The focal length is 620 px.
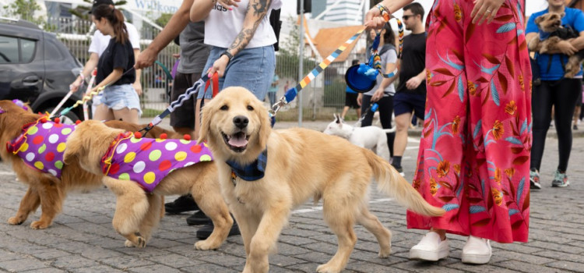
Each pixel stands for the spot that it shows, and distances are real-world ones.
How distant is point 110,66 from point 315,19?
135ft

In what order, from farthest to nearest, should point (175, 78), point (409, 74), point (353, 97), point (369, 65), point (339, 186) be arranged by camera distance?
point (353, 97) → point (409, 74) → point (175, 78) → point (369, 65) → point (339, 186)

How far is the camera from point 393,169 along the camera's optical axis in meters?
3.71

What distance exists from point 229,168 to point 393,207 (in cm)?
295

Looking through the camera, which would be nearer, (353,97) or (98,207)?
(98,207)

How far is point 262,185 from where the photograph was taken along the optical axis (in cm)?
329

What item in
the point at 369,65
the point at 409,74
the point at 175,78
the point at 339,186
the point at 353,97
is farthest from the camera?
the point at 353,97

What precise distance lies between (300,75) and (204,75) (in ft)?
31.0

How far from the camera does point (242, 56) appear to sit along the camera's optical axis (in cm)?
436

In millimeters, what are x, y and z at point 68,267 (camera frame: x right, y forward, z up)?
(-1317, 3658, -775)

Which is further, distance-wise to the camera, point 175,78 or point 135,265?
point 175,78

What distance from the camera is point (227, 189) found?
3.43 meters

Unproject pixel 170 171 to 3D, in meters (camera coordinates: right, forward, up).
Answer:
(-0.82, 4.20, -0.24)

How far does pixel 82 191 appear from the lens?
5.31 meters

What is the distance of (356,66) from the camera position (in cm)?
448

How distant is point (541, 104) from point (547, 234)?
3007 millimetres

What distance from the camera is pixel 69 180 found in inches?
199

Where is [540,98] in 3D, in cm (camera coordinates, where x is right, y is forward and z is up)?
(292, 727, 44)

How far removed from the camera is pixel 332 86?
77.7 ft

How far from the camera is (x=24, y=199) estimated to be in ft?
16.8

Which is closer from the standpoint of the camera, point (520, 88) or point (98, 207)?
point (520, 88)

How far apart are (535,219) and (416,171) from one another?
1986mm

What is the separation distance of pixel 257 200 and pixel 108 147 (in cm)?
147
